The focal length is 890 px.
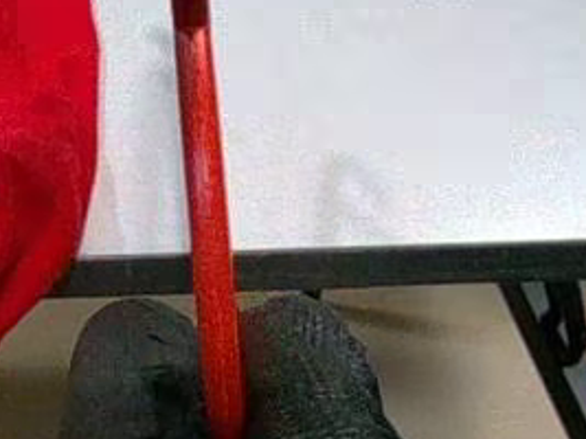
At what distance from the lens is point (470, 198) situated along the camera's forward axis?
281 millimetres

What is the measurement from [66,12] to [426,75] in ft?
0.436

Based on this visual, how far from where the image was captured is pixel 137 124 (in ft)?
0.944

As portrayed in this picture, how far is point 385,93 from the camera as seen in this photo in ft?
1.044

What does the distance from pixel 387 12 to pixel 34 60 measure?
14.5 centimetres

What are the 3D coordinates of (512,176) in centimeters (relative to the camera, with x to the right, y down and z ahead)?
(6.7, -1.3, 29.1)

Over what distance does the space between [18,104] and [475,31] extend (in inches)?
7.16

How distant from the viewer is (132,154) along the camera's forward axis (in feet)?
0.906

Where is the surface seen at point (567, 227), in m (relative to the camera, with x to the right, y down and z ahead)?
(0.079, 0.003, 0.277)

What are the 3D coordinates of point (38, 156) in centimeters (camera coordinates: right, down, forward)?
(-6.9, -1.7, 23.4)

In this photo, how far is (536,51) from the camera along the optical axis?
1.147 feet

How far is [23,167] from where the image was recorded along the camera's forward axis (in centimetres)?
22.6

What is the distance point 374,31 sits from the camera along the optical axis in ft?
1.146

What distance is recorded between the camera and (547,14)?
0.374m

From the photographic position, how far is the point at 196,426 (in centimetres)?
7.0
